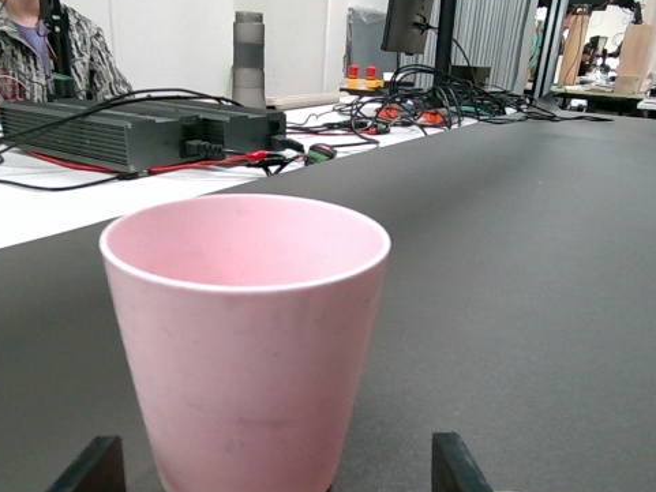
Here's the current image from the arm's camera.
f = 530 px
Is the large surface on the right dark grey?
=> Yes, it is dark grey.
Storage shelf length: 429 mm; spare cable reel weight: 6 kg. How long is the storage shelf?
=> 429 mm
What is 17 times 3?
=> 51
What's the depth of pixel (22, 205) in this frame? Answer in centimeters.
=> 45.7 cm
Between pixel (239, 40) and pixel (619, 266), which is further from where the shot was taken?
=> pixel (239, 40)
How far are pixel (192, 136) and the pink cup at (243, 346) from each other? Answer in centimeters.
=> 56.0 cm
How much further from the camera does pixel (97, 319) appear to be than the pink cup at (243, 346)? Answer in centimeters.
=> 14.4 cm
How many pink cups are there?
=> There is one pink cup.
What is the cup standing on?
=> The cup is standing on a dark grey surface.
